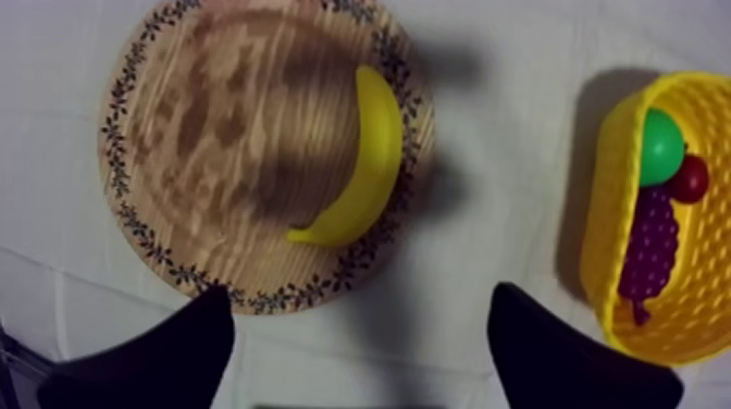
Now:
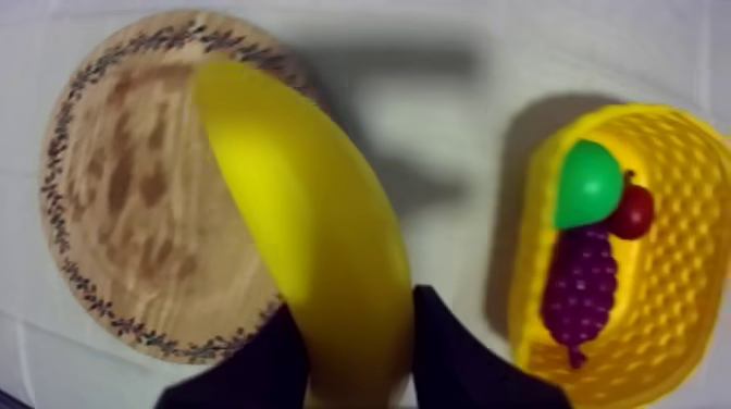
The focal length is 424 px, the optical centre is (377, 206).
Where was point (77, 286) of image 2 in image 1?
[133, 232]
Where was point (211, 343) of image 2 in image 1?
[282, 291]
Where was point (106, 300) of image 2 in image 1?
[164, 247]
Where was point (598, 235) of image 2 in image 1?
[661, 197]
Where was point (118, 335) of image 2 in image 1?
[175, 284]
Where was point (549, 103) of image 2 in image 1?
[617, 73]
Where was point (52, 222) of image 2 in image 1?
[111, 164]
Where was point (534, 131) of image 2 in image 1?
[604, 96]
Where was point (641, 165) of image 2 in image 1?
[693, 138]
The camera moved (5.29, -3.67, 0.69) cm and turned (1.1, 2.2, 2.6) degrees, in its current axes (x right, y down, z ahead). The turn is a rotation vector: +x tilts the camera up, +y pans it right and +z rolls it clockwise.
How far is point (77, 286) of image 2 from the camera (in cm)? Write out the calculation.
Same point in image 1: (133, 232)
Lens distortion: too large to triangulate
Estimated depth ≈ 33.1 cm
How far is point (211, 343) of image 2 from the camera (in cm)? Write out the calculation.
Same point in image 1: (282, 291)
Lens distortion: too large to triangulate
Estimated depth ≈ 33.6 cm
